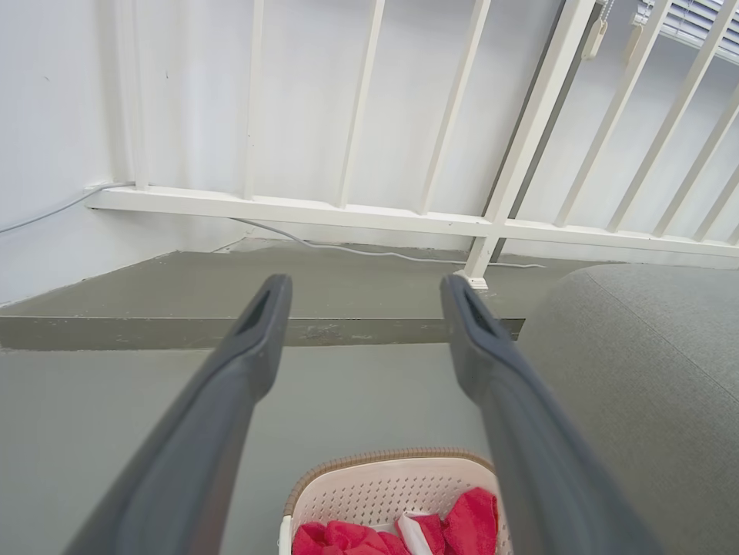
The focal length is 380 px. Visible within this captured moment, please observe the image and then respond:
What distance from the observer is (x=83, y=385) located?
1.934ft

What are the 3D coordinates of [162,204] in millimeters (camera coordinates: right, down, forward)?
(-386, -136, 671)

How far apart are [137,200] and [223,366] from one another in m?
0.716

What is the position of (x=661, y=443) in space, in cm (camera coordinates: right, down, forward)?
(35.6, 20.3, 46.1)

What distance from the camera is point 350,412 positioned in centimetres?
67.1

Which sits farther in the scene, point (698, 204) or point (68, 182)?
point (698, 204)

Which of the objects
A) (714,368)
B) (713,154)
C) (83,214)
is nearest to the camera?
(714,368)

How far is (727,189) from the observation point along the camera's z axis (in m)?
1.062

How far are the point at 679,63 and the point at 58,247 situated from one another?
1421mm

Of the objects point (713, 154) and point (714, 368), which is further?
point (713, 154)

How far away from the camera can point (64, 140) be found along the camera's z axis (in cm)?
55.2

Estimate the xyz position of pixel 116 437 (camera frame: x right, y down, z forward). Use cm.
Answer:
(-37.5, 23.8, 53.4)

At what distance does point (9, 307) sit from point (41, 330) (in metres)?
0.063

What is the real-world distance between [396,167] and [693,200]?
2.927 feet

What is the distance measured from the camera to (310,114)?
0.900 m

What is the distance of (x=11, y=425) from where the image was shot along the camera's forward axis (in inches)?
19.91

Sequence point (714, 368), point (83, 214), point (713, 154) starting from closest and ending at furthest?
1. point (714, 368)
2. point (83, 214)
3. point (713, 154)

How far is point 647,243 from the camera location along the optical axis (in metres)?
1.066

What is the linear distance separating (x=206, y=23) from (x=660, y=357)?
91.9 cm

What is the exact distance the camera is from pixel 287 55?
81.4 cm

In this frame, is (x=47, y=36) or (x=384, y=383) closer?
(x=47, y=36)

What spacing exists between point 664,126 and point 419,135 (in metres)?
0.592

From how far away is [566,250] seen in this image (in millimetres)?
1259
